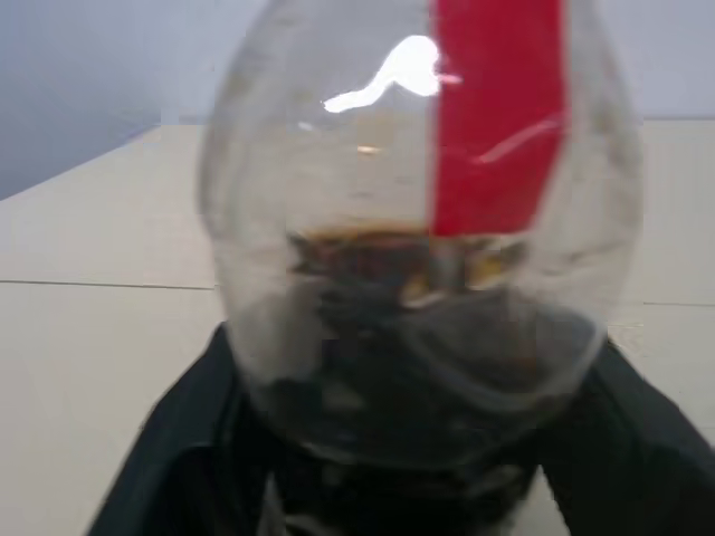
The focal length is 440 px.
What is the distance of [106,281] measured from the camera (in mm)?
238

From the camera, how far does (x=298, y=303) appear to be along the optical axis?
0.12 metres

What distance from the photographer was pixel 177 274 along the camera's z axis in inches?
9.41

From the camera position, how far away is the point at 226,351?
69mm

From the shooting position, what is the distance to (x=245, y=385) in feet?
0.22

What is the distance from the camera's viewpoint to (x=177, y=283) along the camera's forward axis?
0.760 feet

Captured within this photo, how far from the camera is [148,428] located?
0.07 m
